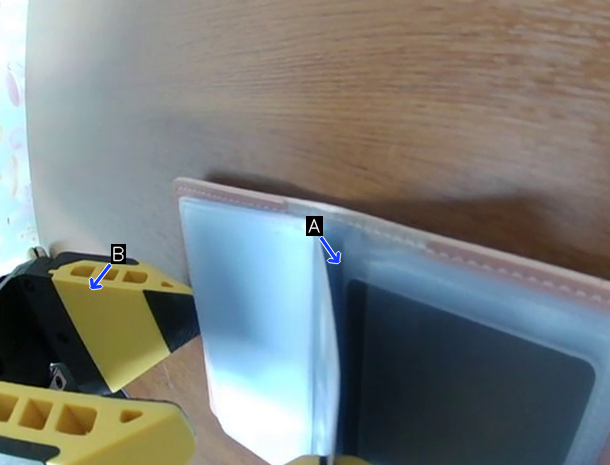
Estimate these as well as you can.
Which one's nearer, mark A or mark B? Mark A.
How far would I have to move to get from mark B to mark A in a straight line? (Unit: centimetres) 10.0cm.
